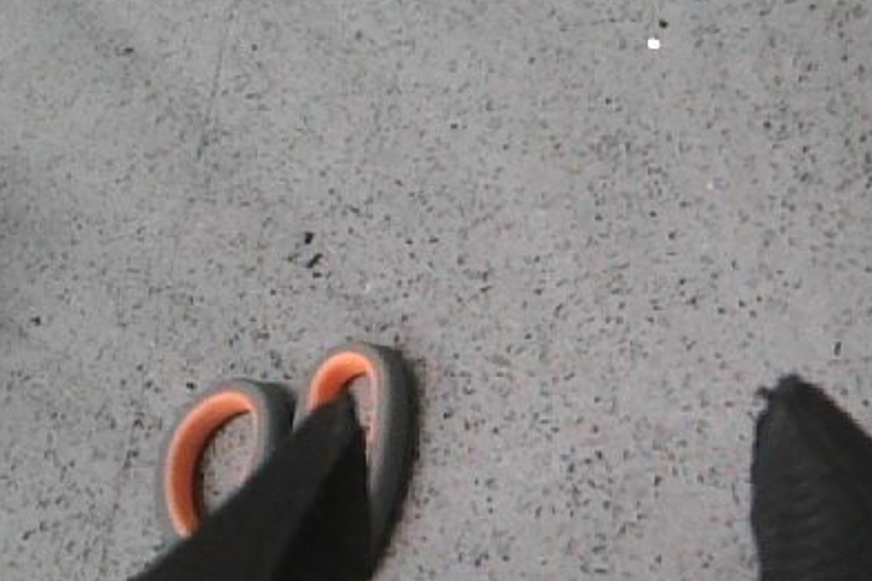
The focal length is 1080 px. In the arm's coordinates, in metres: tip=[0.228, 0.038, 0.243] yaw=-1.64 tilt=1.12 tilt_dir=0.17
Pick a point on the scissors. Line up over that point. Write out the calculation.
Scissors: pixel (364, 371)
Going straight down, the gripper lands: below the image
Offset right in the image ≈ -0.120 m
Offset up in the image ≈ 0.106 m
Image right, in the arm's axes = (cos(yaw), sin(yaw)) = (cos(-1.64), sin(-1.64)) = (-0.069, -0.998)
Image up, in the arm's axes = (-sin(yaw), cos(yaw)) = (0.998, -0.069)
Move = offset right * image right + offset up * image up = -0.120 * (-0.069, -0.998) + 0.106 * (0.998, -0.069) = (0.114, 0.112) m
New position = tip + move = (0.228, 0.038) + (0.114, 0.112) = (0.342, 0.150) m
Distance to move = sqrt(0.114^2 + 0.112^2) = 0.160 m
Lined up already (within 0.02 m)? 0.160 >= 0.02, so no
